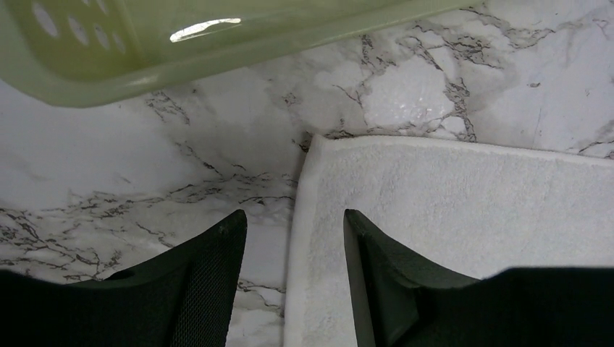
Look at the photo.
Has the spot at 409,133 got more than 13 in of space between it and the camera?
No.
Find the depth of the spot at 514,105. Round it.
~20 cm.
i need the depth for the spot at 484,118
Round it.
~20 cm.
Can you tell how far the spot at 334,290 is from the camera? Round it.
~21 cm.
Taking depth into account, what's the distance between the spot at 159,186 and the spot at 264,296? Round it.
~9 cm.
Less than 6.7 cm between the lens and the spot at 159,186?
No.
